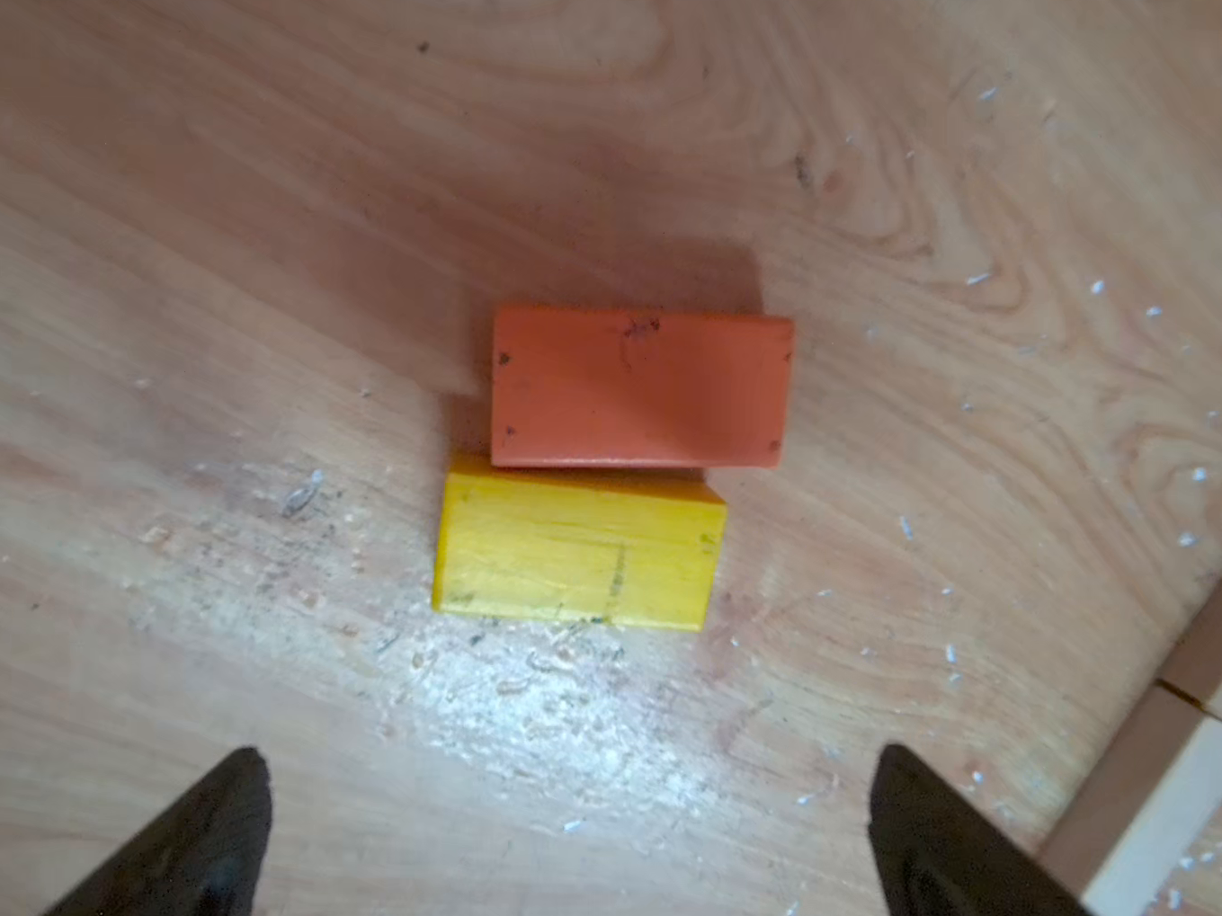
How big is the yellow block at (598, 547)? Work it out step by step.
True size: about 5.9 cm
Opposite edges: (440, 533), (716, 558)
Size in the image = sqrt((716 - 440)^2 + (558 - 533)^2) = 277 px
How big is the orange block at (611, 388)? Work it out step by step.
True size: about 6.0 cm
Opposite edges: (492, 385), (786, 394)
Size in the image = sqrt((786 - 492)^2 + (394 - 385)^2) = 294 px
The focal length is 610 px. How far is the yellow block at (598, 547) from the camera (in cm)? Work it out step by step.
Depth = focal length * true size / size in the image = 610 * 5.9 / 277 = 13.0 cm
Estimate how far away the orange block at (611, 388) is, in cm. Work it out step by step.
Depth = focal length * true size / size in the image = 610 * 6.0 / 294 = 12.4 cm
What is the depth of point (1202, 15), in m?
0.135
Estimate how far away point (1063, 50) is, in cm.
13.2
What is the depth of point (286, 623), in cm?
13.4
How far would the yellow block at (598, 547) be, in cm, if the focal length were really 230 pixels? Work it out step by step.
Depth = focal length * true size / size in the image = 230 * 5.9 / 277 = 4.9 cm
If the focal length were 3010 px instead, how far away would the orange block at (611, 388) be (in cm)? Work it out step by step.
Depth = focal length * true size / size in the image = 3010 * 6.0 / 294 = 61.4 cm
